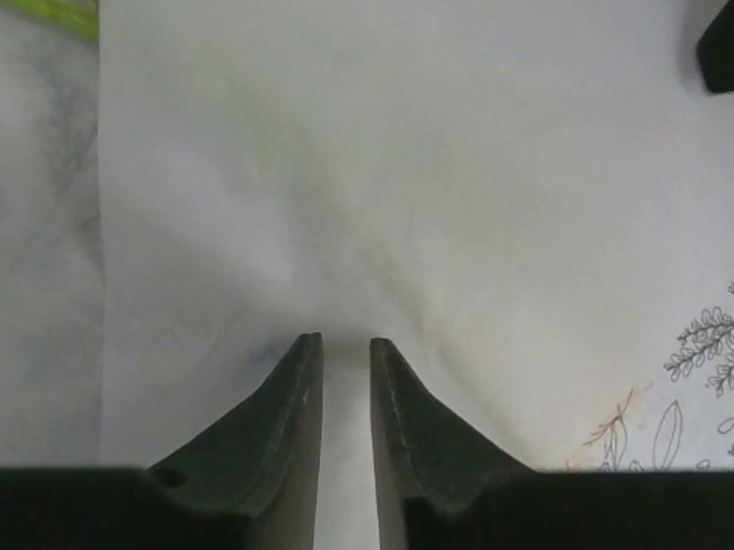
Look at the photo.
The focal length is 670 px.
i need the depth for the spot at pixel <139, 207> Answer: Roughly 14.0 centimetres.
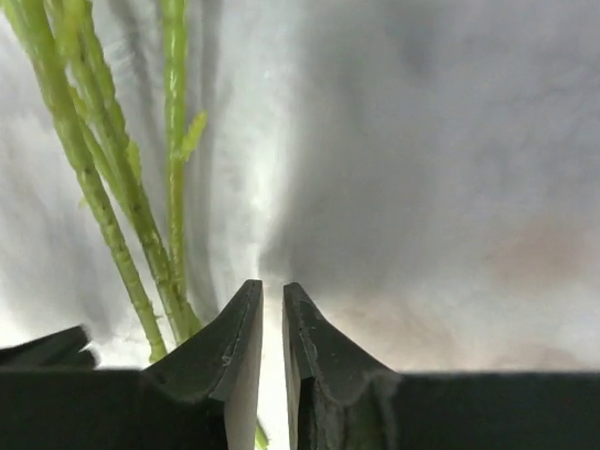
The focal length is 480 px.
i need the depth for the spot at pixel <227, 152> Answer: Roughly 14.1 centimetres.
